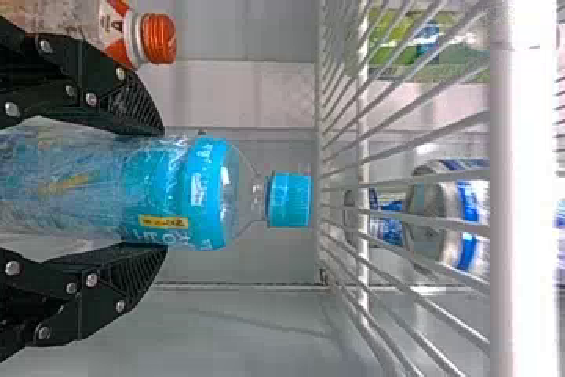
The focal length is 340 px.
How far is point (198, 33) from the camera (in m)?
0.436
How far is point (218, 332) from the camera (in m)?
0.265
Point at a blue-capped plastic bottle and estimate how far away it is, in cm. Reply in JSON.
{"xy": [171, 192], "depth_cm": 17.3}
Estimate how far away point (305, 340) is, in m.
0.252
